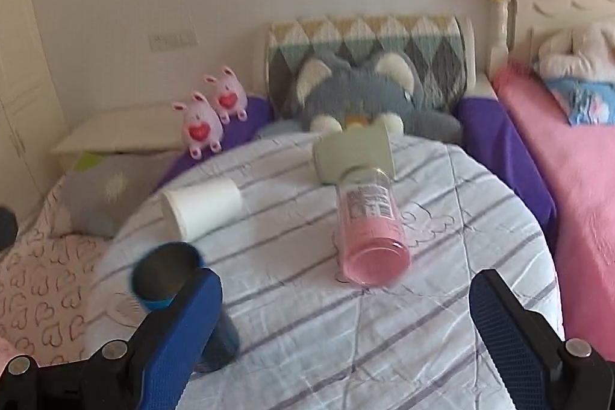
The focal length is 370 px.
With view-space z negative in front of the camera, would the white cup or the plush toy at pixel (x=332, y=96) have a z of greater magnitude? Select the white cup or the plush toy.
A) the white cup B) the plush toy
B
Sliding a ruler held flat across the picture from its bottom edge upward, which of the plush toy or the white cup does the ruler reach first?
A) the white cup B) the plush toy
A
If you listed the objects in the order a Hebrew reader scans a line, which comes last, the plush toy or the white cup?
A) the white cup B) the plush toy
A
Reading the image line by line, starting at the top like a page of text, which of the white cup or the plush toy comes later?
A) the white cup B) the plush toy
A
Trimming the picture from its right side, which would disappear sooner: the white cup or the plush toy?
A) the plush toy B) the white cup
A
Relative to the white cup, does the plush toy belong to the foreground or the background of the shot?
A) the foreground B) the background
B
